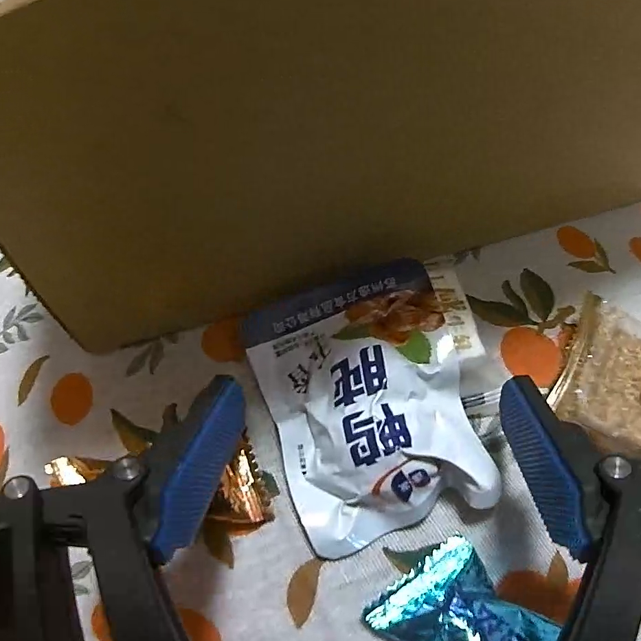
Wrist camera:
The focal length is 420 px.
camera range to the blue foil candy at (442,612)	8 centimeters
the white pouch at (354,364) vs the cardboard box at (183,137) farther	The white pouch
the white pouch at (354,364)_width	6 centimeters
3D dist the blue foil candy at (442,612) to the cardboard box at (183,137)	13 centimeters
